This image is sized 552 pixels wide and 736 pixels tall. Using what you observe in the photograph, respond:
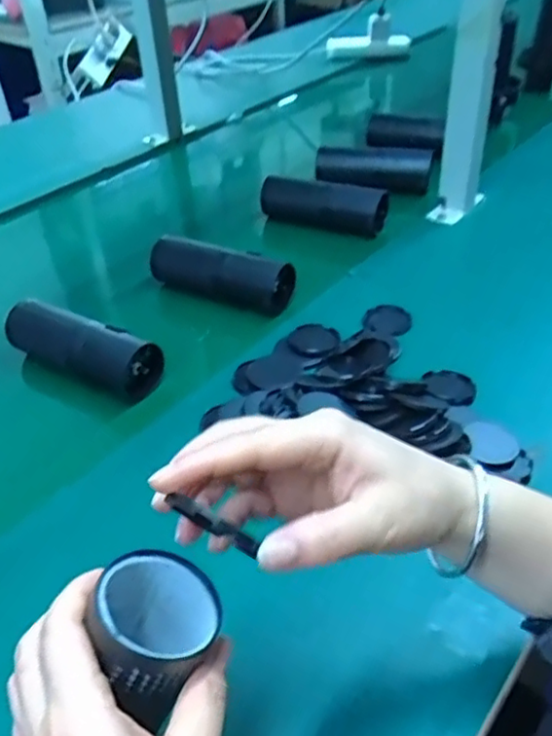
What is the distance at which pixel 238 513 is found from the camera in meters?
0.306

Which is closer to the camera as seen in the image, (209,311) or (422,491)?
(422,491)

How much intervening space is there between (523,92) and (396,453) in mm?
1337

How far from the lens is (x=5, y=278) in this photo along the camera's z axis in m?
2.178

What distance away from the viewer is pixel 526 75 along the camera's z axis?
4.273 feet

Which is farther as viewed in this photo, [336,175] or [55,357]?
[336,175]

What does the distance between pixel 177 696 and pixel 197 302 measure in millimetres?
548

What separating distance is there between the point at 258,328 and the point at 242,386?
0.494 ft

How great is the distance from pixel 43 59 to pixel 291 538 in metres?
2.034

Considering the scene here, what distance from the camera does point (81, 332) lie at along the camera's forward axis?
61.9cm

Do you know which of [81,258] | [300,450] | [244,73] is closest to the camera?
[300,450]

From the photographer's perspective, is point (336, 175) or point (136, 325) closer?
point (136, 325)

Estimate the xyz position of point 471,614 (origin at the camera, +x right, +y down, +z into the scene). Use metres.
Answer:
(0.126, 0.159, 0.413)

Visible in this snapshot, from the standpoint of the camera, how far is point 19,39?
6.595ft

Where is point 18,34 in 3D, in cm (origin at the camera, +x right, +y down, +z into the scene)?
(-77.2, -100.0, 200.8)

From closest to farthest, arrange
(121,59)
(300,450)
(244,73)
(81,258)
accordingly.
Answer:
(300,450) → (244,73) → (121,59) → (81,258)

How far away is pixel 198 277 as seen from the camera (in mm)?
735

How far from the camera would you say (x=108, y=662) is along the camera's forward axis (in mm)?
250

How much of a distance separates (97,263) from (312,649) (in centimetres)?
191.6

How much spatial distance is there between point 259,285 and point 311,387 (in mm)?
200

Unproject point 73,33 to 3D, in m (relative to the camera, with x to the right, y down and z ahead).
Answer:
(-0.587, -0.969, 1.939)

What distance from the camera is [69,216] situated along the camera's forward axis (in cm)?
210.0

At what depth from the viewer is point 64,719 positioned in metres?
0.230
